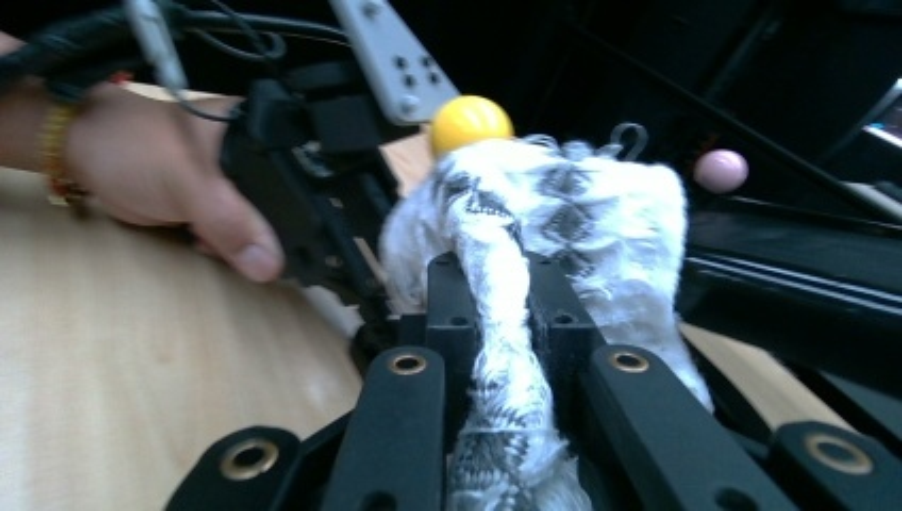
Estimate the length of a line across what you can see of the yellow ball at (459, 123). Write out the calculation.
True span ≈ 2.8 cm
Edge pixels: (430, 132), (504, 111)
Span in the image = √((504 − 430)² + (132 − 111)²) = 77 px
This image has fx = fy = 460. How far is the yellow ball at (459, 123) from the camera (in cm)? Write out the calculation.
Depth = focal length × true span / span in the image = 460 × 2.8 / 77 = 16.7 cm
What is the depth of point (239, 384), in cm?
20.5
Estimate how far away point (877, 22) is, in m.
1.361
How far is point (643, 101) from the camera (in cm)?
126.1
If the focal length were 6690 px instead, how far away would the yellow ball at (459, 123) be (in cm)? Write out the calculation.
Depth = focal length × true span / span in the image = 6690 × 2.8 / 77 = 243.3 cm
